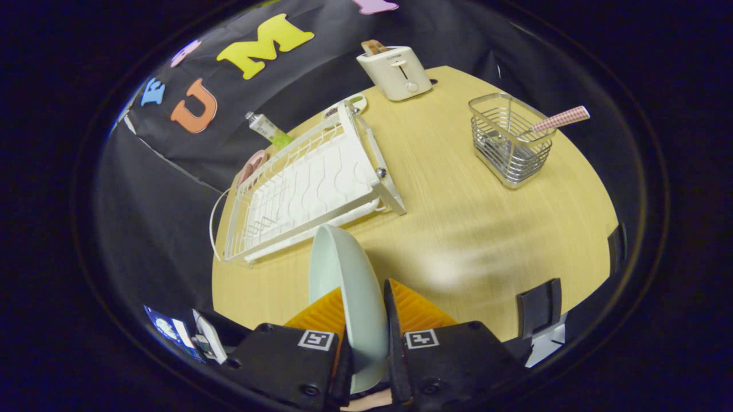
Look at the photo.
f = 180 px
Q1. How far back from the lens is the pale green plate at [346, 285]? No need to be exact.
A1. 4 inches

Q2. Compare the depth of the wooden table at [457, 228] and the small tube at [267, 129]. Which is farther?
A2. The small tube

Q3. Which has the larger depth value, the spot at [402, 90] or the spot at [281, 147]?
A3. The spot at [281, 147]

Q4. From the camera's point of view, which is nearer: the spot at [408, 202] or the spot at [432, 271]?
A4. The spot at [432, 271]

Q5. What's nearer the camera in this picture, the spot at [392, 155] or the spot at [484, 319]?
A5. The spot at [484, 319]

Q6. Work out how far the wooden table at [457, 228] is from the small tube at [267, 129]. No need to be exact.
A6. 22 inches

